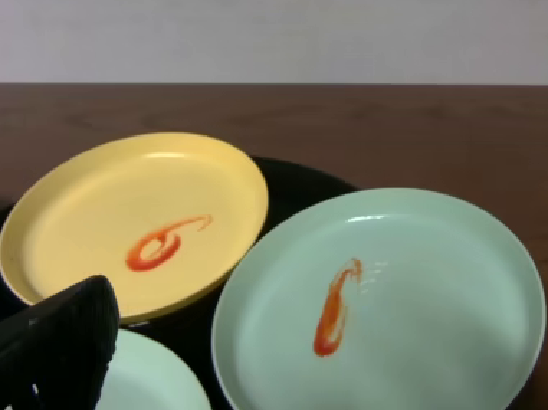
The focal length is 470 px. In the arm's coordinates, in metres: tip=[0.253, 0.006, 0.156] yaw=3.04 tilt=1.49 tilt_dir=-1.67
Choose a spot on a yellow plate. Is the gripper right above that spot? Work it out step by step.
Yellow plate: at (133, 226)
Going straight down, the gripper lands: below the picture
Offset right in the picture ≈ -0.164 m
Offset up in the picture ≈ 0.210 m
Picture right, in the arm's axes = (cos(yaw), sin(yaw)) = (cos(3.04), sin(3.04)) = (-0.995, 0.101)
Picture up, in the arm's axes = (-sin(yaw), cos(yaw)) = (-0.101, -0.995)
Move = offset right * picture right + offset up * picture up = -0.164 * (-0.995, 0.101) + 0.210 * (-0.101, -0.995) = (0.142, -0.226) m
Target = tip + move = (0.253, 0.006) + (0.142, -0.226) = (0.395, -0.220) m
Distance to move = sqrt(0.142^2 + (-0.226)^2) = 0.267 m
Lined up (within 0.02 m)? 0.267 >= 0.02, so no
